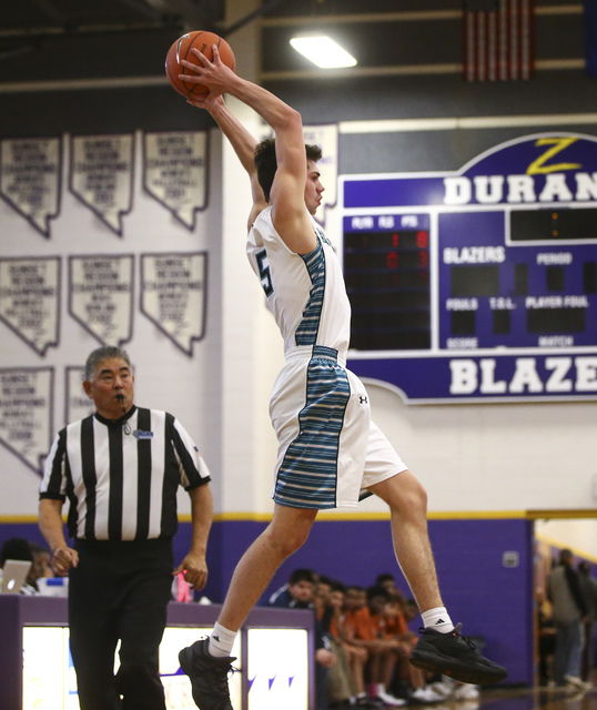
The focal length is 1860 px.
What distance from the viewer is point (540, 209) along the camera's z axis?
20.3 meters

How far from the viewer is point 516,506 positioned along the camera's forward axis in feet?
67.0

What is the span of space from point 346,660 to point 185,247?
5873 millimetres

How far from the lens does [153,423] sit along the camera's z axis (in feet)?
27.2

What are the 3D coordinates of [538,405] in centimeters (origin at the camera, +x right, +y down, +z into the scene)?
(265, 56, 2045)

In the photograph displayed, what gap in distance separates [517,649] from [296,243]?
1438cm

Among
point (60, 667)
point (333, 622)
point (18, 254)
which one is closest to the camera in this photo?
point (60, 667)

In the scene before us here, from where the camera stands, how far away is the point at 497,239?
2034 centimetres

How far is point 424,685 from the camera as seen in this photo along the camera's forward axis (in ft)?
65.8

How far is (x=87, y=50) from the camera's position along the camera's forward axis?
22.5 metres

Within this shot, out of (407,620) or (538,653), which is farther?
(538,653)

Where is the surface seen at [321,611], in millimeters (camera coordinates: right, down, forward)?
(219, 2474, 17887)

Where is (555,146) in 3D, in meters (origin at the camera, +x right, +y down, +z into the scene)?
(2.87, -2.32, 20.72)

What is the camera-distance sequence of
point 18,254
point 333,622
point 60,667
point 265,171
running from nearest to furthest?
point 265,171
point 60,667
point 333,622
point 18,254

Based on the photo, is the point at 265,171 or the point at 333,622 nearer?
the point at 265,171

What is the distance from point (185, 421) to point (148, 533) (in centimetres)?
1352

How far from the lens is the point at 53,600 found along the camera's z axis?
9.27 meters

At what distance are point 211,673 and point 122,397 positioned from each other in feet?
7.11

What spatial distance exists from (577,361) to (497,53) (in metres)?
3.71

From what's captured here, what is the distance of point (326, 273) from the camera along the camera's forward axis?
6.49m

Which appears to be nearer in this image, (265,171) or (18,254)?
(265,171)

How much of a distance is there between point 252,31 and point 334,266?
1523 cm

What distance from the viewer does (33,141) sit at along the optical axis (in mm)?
22443
